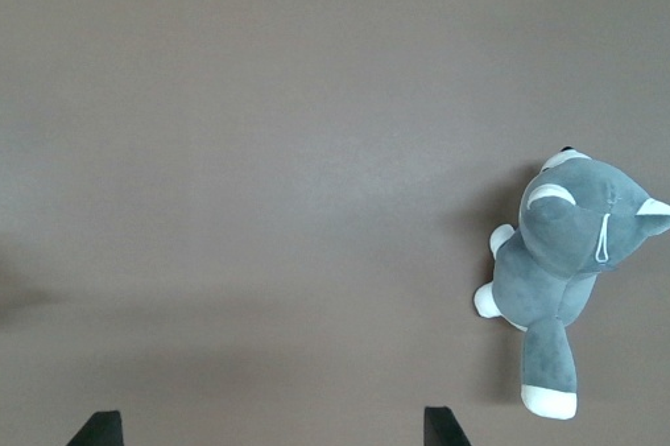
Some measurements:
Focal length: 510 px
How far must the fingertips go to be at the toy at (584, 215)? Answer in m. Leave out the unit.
0.408

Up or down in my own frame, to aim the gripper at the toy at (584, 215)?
up

